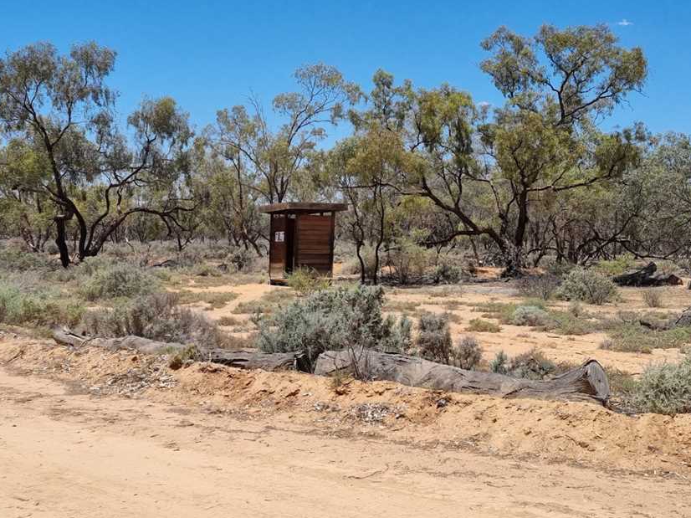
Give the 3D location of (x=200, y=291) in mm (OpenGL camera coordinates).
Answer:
(-4639, -1043, -20804)

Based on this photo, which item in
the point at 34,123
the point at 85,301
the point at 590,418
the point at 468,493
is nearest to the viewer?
the point at 468,493

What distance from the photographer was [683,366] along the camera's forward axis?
20.5ft

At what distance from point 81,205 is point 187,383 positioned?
1067 inches

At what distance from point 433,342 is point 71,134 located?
2435cm

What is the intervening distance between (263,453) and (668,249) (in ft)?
129

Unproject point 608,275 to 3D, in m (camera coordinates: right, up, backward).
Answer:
(9.78, -0.62, -24.29)

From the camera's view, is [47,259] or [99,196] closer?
[47,259]

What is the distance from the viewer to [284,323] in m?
8.66

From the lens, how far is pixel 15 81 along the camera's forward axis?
25.8 m

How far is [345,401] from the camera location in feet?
21.5

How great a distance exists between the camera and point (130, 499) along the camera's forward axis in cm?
414

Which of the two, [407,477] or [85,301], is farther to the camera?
[85,301]

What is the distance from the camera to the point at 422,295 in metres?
20.3

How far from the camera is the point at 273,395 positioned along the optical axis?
22.6 feet

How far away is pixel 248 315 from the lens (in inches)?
580

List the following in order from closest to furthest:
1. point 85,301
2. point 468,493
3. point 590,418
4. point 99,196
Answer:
point 468,493
point 590,418
point 85,301
point 99,196

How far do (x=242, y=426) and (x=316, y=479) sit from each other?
1688 mm

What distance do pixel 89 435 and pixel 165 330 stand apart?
470cm

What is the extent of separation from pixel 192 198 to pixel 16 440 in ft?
95.4

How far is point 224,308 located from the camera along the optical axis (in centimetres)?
1663

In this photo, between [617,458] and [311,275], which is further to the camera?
[311,275]

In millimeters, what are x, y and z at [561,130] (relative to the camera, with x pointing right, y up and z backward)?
(8477, 5051, -25579)
